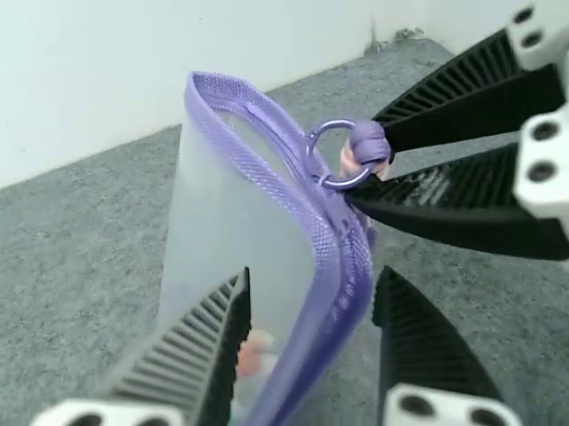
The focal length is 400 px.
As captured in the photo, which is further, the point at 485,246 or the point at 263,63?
the point at 263,63

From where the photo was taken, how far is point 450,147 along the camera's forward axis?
0.493 meters

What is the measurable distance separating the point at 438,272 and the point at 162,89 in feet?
1.248

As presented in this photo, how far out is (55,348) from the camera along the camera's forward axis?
0.308 m

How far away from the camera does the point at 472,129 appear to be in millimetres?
134

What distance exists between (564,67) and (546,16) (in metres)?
0.015

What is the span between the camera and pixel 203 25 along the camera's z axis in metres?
0.486

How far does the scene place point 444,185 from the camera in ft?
0.361

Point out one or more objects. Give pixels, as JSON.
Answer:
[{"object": "pouch", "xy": [231, 223]}]

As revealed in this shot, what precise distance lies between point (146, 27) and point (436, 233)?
444 millimetres

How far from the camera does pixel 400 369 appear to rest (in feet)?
0.279

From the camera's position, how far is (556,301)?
0.337 metres

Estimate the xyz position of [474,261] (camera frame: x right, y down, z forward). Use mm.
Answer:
(175, 44, 368)

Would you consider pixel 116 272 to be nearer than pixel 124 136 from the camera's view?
Yes

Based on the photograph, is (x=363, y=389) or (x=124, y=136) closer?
(x=363, y=389)

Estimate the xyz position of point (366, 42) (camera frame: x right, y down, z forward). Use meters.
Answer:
(0.141, -0.287, 0.675)

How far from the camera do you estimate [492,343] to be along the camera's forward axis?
12.25 inches

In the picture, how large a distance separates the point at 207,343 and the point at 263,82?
539mm
